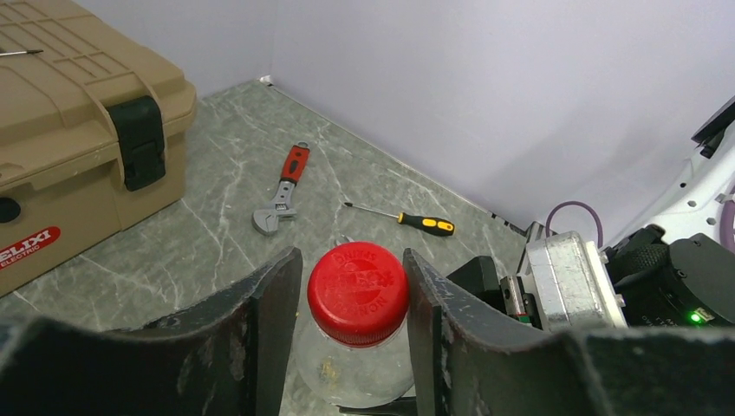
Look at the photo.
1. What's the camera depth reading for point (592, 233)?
Roughly 72.8 cm from the viewpoint.
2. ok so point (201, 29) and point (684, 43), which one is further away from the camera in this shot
I think point (201, 29).
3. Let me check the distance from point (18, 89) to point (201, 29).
Somewhere around 41.5 cm.
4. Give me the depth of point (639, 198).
Roughly 65.7 cm.
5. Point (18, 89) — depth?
It's about 33.2 cm away.
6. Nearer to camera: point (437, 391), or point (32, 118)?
Point (437, 391) is closest.
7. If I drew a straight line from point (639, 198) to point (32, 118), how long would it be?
Estimated: 84.8 cm.
